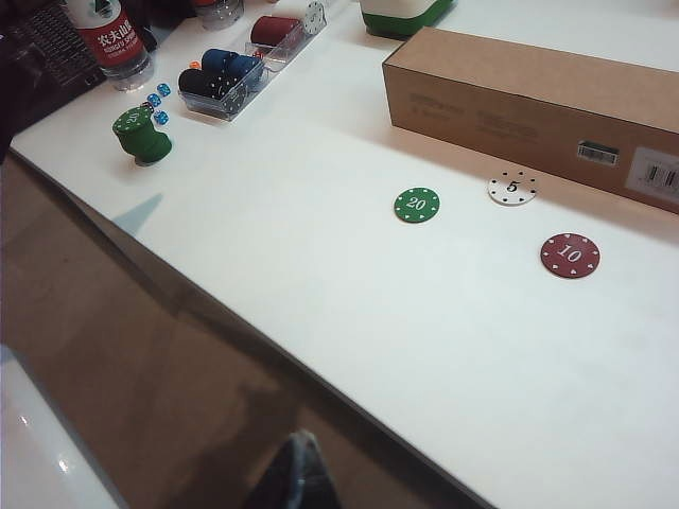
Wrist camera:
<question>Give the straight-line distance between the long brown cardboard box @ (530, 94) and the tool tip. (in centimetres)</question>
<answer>34.3 cm</answer>
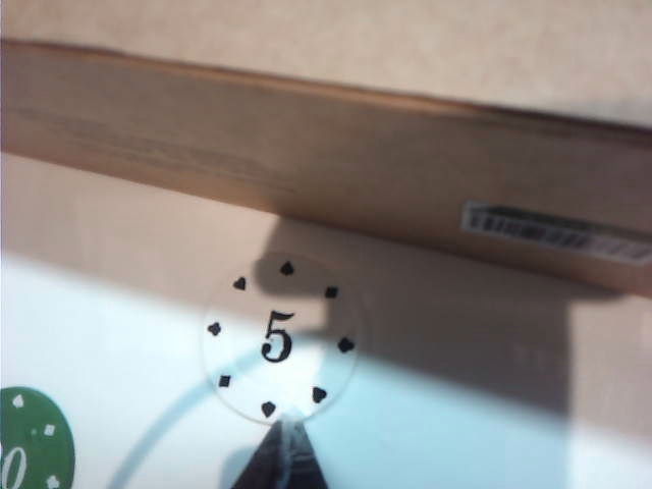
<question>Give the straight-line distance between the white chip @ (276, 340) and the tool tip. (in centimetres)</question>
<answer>2.0 cm</answer>
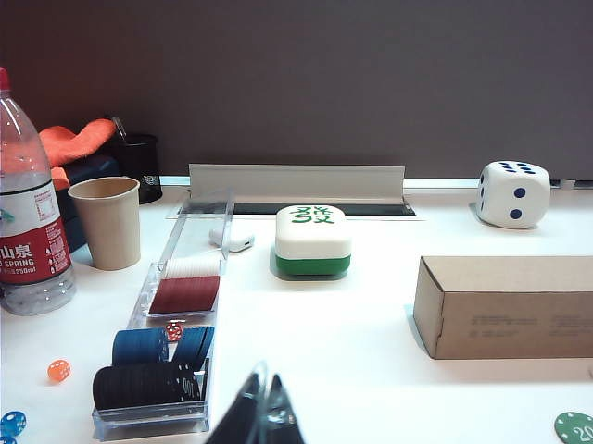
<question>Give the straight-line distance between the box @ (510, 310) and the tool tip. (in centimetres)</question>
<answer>30.9 cm</answer>
